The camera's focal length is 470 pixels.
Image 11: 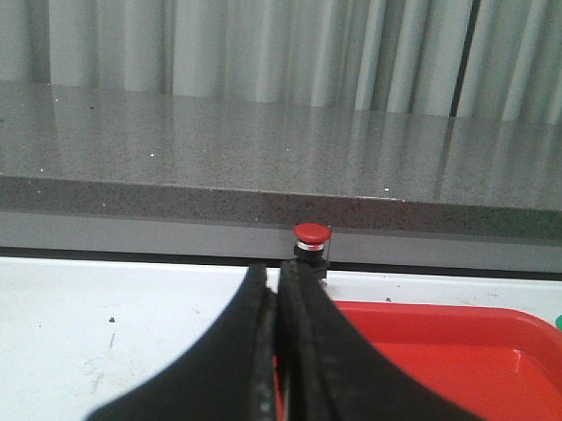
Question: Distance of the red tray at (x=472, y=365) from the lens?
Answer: Around 41.7 centimeters

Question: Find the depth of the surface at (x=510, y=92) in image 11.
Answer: Around 114.8 centimeters

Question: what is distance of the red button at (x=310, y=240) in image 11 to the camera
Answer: Around 46.4 centimeters

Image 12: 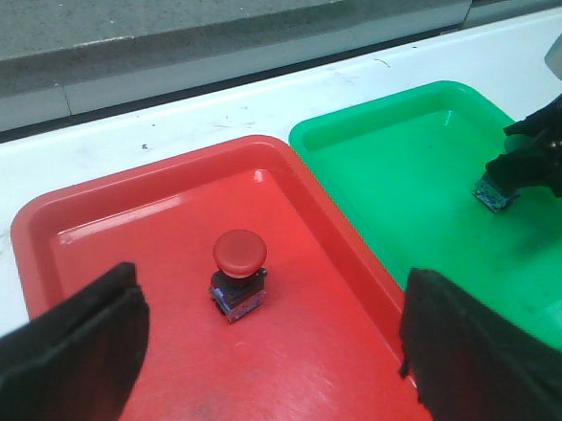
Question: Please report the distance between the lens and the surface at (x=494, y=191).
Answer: Around 47.8 centimeters

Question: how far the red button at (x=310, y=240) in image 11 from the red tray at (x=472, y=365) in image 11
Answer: Around 17.9 centimeters

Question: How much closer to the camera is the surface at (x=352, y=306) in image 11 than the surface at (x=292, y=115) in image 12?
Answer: 12.4 centimeters

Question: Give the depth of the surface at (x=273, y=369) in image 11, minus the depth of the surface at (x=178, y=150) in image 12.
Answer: -41.4 centimeters

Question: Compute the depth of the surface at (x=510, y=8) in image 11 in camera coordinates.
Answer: Around 109.3 centimeters

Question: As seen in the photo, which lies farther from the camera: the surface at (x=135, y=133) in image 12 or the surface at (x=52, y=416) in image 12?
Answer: The surface at (x=135, y=133) in image 12

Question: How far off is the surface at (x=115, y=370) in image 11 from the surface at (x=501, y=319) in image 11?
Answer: Around 34.1 centimeters

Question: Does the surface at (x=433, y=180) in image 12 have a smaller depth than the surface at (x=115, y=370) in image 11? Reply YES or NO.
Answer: NO

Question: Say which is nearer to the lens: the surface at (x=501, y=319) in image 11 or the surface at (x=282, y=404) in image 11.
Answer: The surface at (x=282, y=404) in image 11

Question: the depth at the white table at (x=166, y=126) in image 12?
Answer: Around 52.4 centimeters

